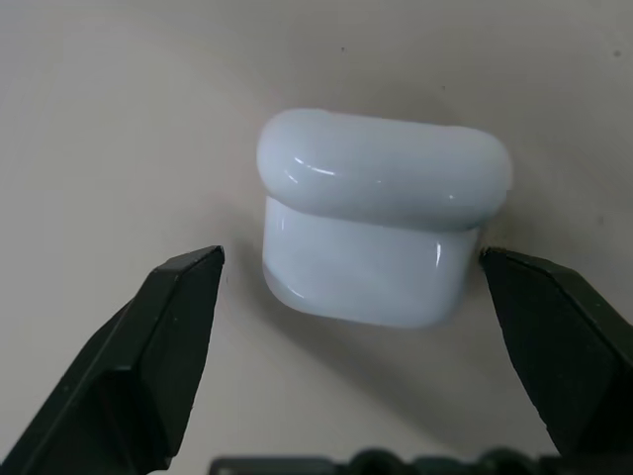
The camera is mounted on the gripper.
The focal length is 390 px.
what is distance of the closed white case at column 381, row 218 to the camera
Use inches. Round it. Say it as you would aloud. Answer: three inches
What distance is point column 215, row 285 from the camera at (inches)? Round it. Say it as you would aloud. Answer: four inches
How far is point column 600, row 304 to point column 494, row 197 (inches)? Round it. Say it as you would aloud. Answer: one inch
